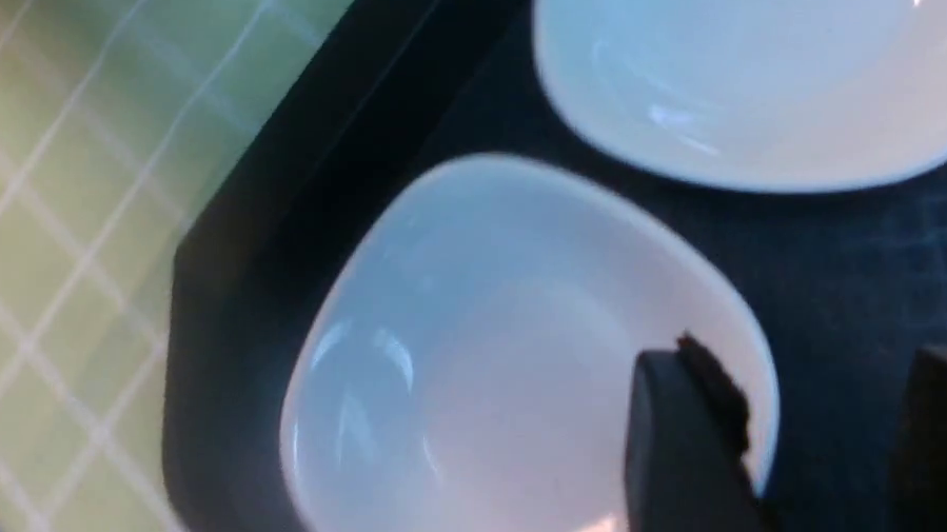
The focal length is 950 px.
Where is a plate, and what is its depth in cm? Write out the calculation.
Pixel: (509, 341)
Opposite edges: (304, 342), (767, 342)
Apparent span = 767 - 304 = 463 px
Actual span ≈ 13.3 cm
Distance = focal length · actual span / apparent span = 950 · 13.3 / 463 = 27.3 cm
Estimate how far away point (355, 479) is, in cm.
29.2
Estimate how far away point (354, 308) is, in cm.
29.3
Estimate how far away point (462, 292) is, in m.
0.290
